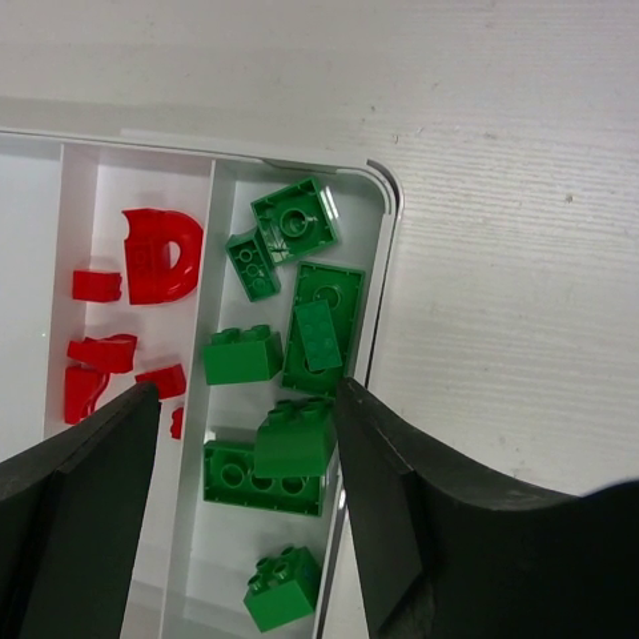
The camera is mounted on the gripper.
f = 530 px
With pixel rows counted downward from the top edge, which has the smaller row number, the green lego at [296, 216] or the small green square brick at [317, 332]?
the green lego

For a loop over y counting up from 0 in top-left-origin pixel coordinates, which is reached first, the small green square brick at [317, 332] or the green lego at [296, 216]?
the green lego

